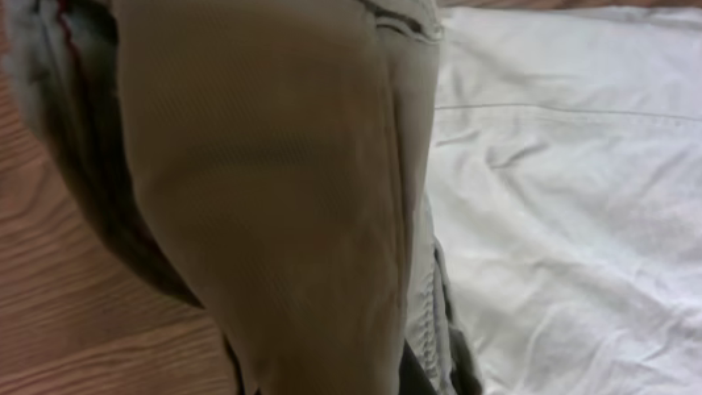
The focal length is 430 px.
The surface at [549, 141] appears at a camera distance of 26.6 centimeters.
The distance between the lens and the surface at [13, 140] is 24.3 centimeters.
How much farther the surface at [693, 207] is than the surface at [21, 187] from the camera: 4.1 centimeters.
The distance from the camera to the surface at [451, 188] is 27.3 centimeters.
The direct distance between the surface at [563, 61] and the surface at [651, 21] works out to 6.0 centimeters.
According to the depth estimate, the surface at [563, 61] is 25.7 centimeters from the camera.
